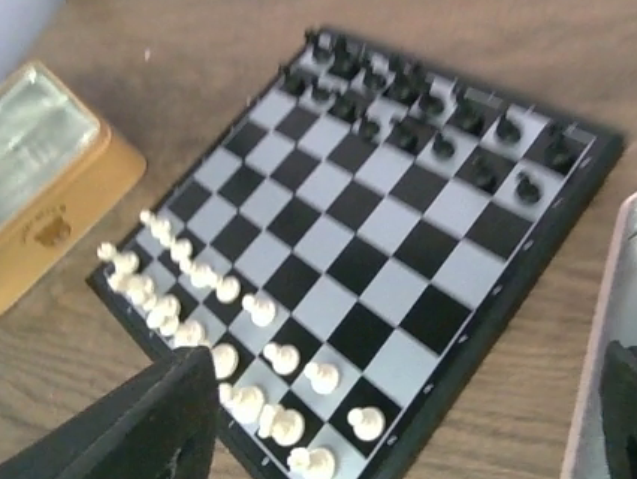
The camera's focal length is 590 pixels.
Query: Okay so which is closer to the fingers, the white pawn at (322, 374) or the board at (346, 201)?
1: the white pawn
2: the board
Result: 1: the white pawn
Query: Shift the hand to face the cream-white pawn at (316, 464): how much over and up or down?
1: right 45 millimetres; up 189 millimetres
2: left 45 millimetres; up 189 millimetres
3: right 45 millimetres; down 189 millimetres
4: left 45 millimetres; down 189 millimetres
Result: 4: left 45 millimetres; down 189 millimetres
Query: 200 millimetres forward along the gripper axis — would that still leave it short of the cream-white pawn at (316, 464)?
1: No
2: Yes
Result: 1: No
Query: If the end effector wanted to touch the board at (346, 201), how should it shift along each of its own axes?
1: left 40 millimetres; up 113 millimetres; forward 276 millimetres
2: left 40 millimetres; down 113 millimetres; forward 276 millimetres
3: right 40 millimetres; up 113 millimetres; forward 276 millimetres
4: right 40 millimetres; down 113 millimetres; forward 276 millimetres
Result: 2: left 40 millimetres; down 113 millimetres; forward 276 millimetres
